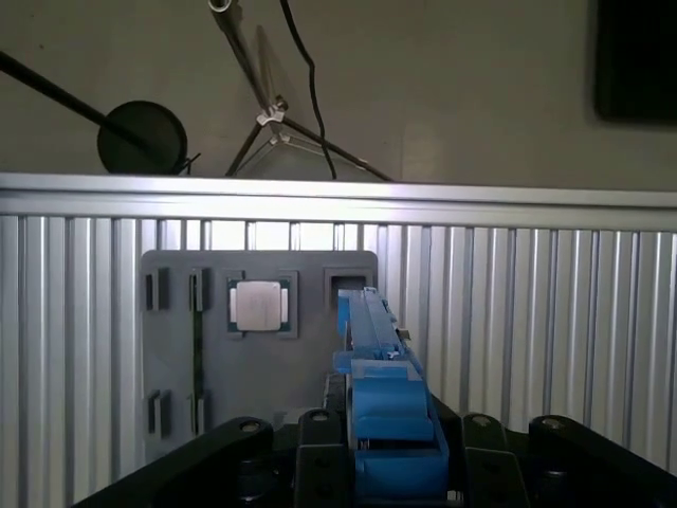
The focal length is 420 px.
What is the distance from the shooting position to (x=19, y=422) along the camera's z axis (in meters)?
0.35

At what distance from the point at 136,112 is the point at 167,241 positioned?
88.8 centimetres

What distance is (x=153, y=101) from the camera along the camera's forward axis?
1.15 meters

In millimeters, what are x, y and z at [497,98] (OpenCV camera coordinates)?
(465, -470, 1215)

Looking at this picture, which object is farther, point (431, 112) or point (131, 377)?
point (431, 112)

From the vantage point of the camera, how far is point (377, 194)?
38.2 cm

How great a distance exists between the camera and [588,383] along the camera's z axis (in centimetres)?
39.4

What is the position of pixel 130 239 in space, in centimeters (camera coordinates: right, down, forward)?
(-18.5, -1.8, 37.1)

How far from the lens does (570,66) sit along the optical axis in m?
1.23

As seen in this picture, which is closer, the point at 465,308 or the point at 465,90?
the point at 465,308

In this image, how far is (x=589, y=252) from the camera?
393mm

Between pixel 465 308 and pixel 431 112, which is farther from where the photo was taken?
pixel 431 112

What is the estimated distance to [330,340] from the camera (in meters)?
0.36

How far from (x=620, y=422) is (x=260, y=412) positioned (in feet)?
1.10

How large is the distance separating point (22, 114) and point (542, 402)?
1389mm

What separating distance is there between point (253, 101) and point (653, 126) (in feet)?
3.86

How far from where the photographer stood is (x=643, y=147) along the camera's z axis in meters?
1.23

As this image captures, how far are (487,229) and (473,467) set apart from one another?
1.092 ft

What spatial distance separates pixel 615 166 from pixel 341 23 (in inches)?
35.67

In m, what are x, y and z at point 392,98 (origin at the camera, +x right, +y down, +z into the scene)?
(0.157, -0.460, 1.195)

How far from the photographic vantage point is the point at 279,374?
361mm
